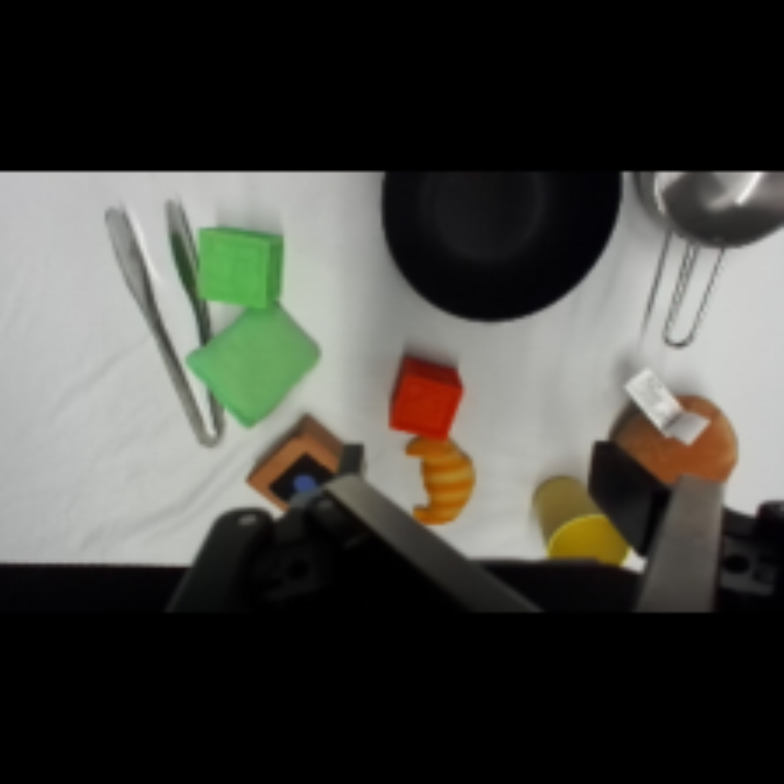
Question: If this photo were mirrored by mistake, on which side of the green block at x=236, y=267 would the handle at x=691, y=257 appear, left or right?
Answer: left

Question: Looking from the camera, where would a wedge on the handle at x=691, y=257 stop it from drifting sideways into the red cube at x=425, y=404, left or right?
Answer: left

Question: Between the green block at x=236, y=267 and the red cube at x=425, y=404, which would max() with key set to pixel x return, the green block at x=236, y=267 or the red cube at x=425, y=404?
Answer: the red cube

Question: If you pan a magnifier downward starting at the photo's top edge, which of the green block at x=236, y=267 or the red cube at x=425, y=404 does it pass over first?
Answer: the green block

